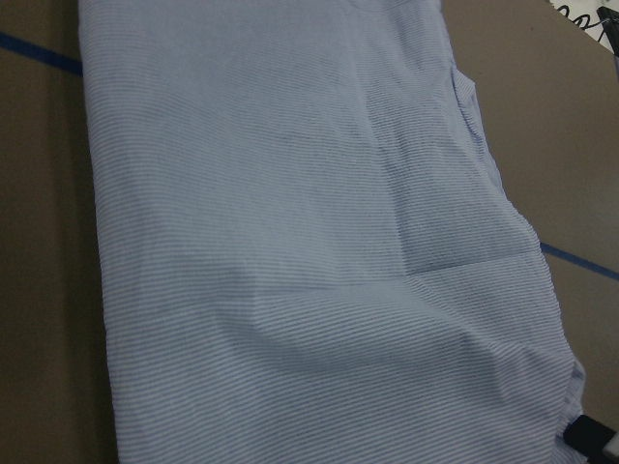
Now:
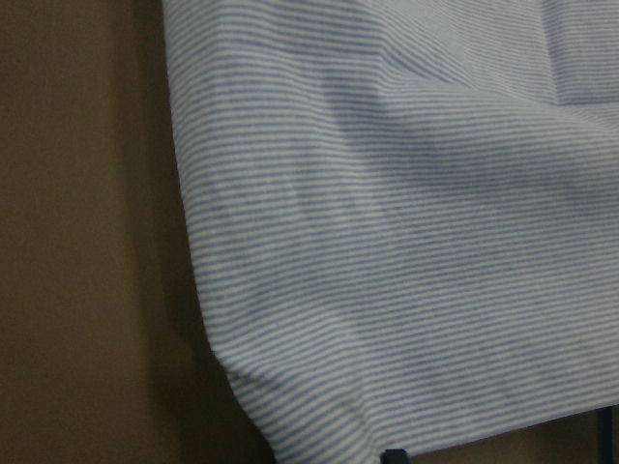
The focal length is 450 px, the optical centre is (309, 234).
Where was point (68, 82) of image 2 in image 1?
[29, 334]
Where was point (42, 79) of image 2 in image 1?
[10, 335]
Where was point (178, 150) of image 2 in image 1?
[110, 382]
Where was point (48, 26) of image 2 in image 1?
[15, 293]
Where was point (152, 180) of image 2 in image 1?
[91, 397]
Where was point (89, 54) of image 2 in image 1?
[45, 309]
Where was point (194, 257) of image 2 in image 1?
[120, 463]
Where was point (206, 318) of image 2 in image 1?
out of view
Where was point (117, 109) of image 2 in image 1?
[65, 348]
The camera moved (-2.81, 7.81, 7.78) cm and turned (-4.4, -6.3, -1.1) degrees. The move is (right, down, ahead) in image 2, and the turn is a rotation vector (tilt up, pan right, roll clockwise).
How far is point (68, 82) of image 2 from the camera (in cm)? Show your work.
Same point in image 1: (29, 334)
Lens distortion: small
Without the rotation = (29, 334) rotated by (4.4, 6.3, 1.1) degrees = (95, 289)
Shift in y = 289 − 82 = 207 px
Pixels from centre = 289 − 234 = 55 px
Depth = (focal length × move down − pixels from centre × move ahead) ÷ shift = (450 × 7.81 − 55 × 7.78) ÷ 207 = (3514.5 − 427.9) ÷ 207 = 3086.6 ÷ 207 = 14.9 cm
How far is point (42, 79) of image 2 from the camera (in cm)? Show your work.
Same point in image 1: (10, 335)
Lens distortion: small
Without the rotation = (10, 335) rotated by (4.4, 6.3, 1.1) degrees = (79, 289)
Shift in y = 289 − 79 = 210 px
Pixels from centre = 289 − 234 = 55 px
Depth = (focal length × move down − pixels from centre × move ahead) ÷ shift = (450 × 7.81 − 55 × 7.78) ÷ 210 = (3514.5 − 427.9) ÷ 210 = 3086.6 ÷ 210 = 14.7 cm
